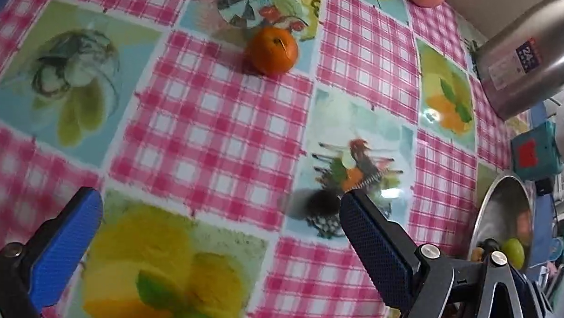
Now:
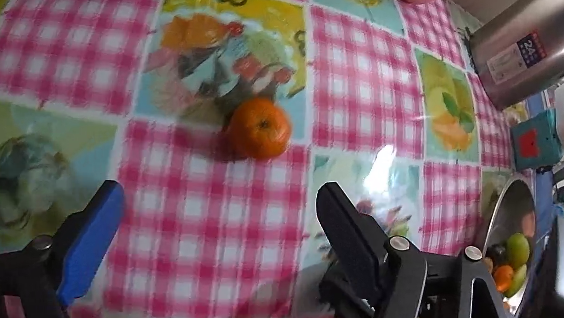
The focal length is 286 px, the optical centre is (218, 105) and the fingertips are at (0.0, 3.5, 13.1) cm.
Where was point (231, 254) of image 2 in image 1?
[235, 149]
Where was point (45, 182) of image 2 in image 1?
[92, 63]
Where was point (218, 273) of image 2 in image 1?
[220, 164]
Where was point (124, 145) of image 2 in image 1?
[164, 46]
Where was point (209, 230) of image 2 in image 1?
[220, 123]
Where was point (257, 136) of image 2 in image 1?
[270, 47]
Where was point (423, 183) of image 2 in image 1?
[416, 147]
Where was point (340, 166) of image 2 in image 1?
[338, 103]
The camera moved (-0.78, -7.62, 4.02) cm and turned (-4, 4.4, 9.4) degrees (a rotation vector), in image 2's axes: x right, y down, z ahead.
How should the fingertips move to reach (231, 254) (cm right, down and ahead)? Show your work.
In image 1: (235, 149)
Lens distortion: too large to triangulate
Depth by eye ≈ 15.9 cm
Right of the camera ≈ 0.8 cm
Down from the camera ≈ 9.2 cm
From the fingertips = (right, down, depth) − fingertips = (0.8, 9.2, 15.9) − (0.0, 3.5, 13.1) = (0.8, 5.7, 2.8) cm
Between the fingers? no
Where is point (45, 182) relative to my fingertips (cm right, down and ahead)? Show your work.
In image 1: (92, 63)
Lens distortion: too large to triangulate
Depth by eye ≈ 15.1 cm
Right of the camera ≈ -10.8 cm
Down from the camera ≈ 4.8 cm
From the fingertips = (right, down, depth) − fingertips = (-10.8, 4.8, 15.1) − (0.0, 3.5, 13.1) = (-10.8, 1.3, 2.0) cm
Between the fingers? no
